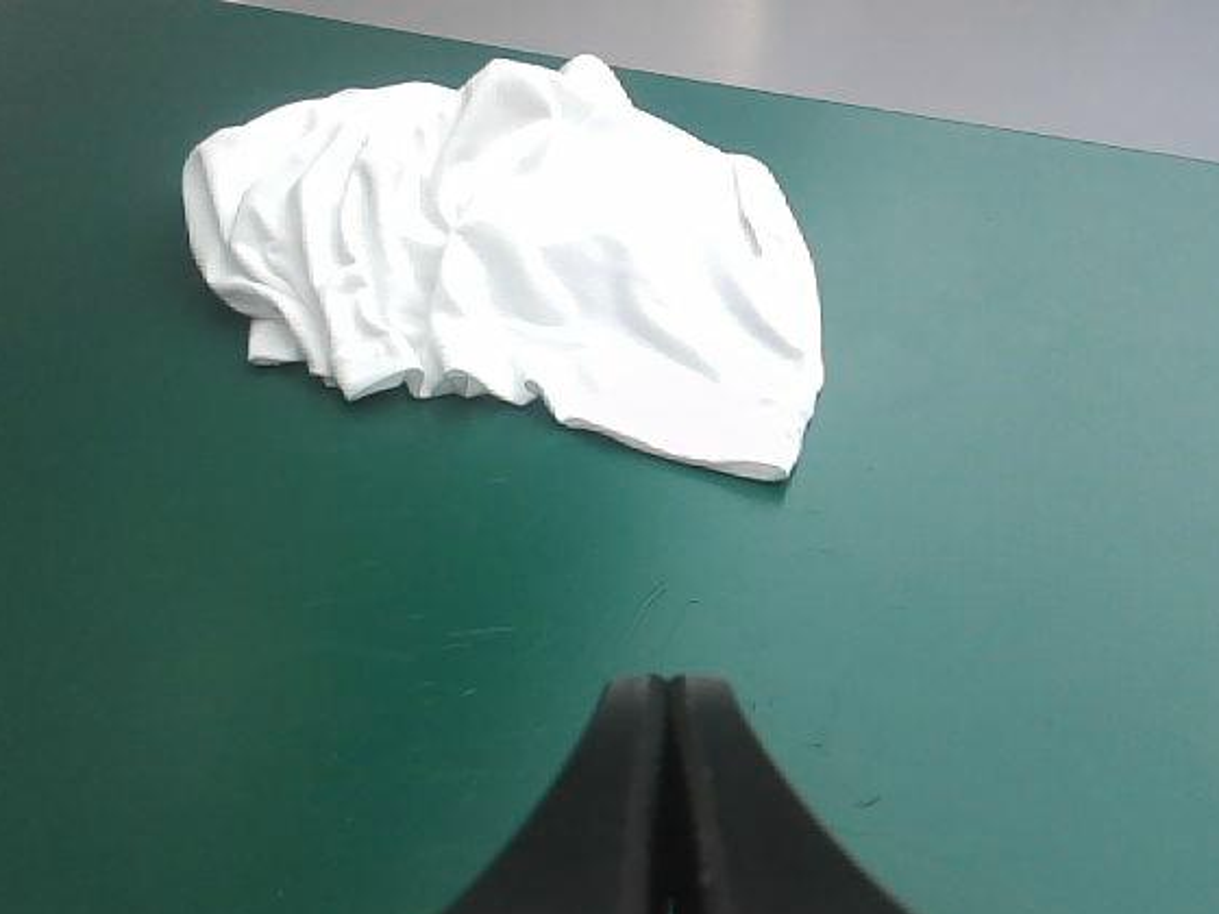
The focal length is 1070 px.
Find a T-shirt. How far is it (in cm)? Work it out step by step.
Pixel: (543, 262)
Edges: (181, 171), (819, 298)
Size in the image = sqrt((819 - 181)^2 + (298 - 171)^2) = 651 px
Physical size: about 31.3 cm
Distance from the camera = focal length * physical size / size in the image = 1070 * 31.3 / 651 = 51.4 cm
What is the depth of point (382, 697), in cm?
34.0
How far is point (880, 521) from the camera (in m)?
0.416
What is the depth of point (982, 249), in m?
0.587
